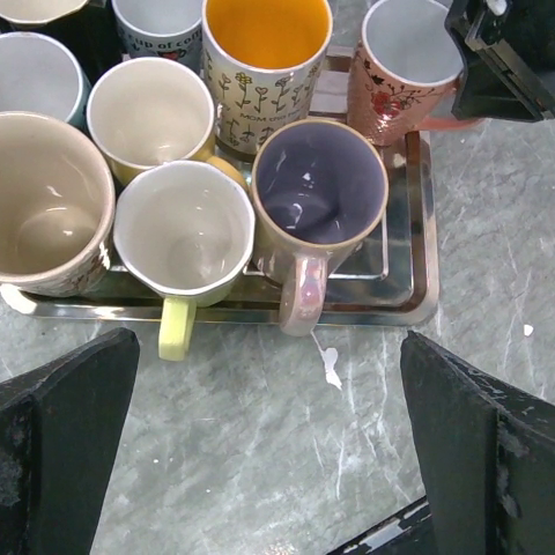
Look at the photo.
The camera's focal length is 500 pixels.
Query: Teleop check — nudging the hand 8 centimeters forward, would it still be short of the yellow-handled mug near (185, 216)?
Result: yes
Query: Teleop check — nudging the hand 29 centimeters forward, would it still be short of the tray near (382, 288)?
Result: no
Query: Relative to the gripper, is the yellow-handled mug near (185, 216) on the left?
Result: yes
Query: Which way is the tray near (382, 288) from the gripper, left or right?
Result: Right, I think.
